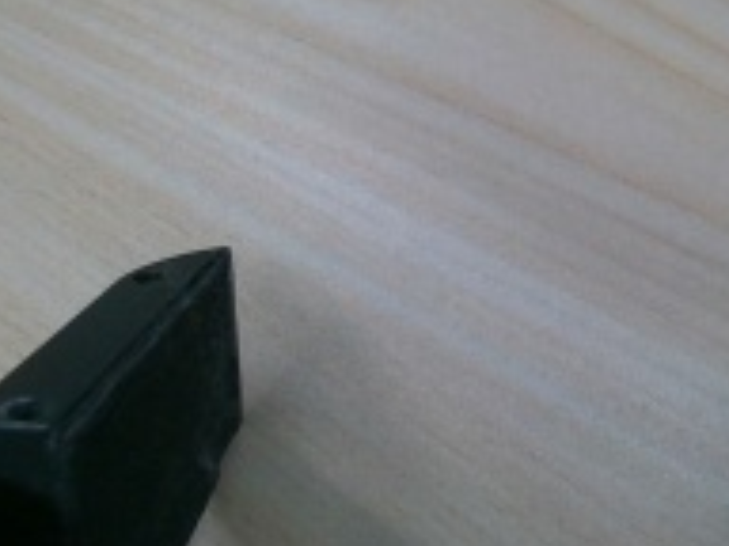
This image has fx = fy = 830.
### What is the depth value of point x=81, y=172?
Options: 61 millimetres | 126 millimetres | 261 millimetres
126 millimetres

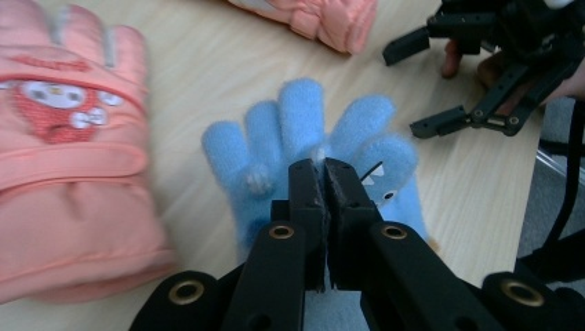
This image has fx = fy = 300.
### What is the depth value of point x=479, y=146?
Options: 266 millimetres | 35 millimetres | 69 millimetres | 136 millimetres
266 millimetres

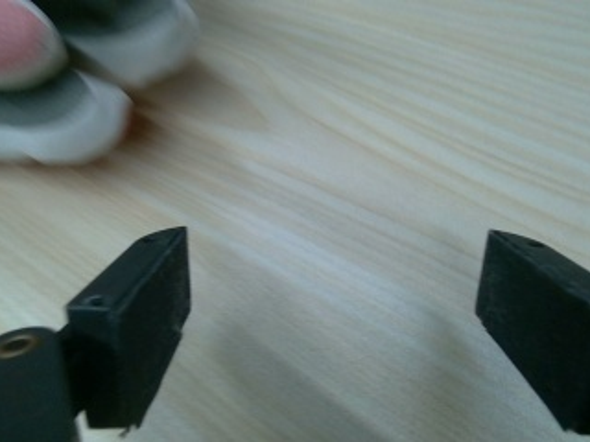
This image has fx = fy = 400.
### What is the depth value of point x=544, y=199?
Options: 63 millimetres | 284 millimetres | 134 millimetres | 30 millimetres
134 millimetres

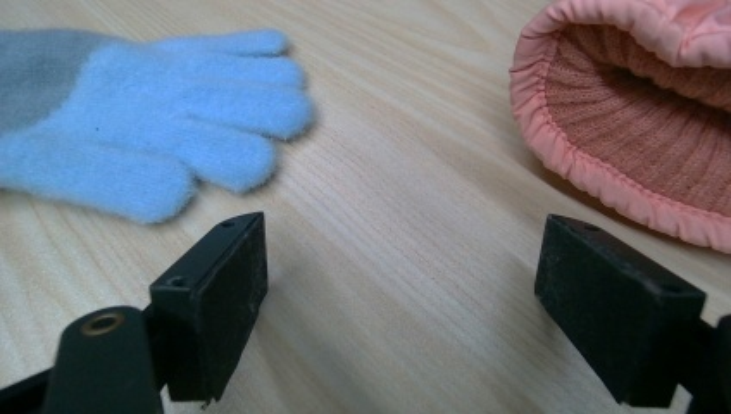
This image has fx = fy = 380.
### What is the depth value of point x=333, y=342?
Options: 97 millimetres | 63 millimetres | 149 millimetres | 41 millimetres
97 millimetres

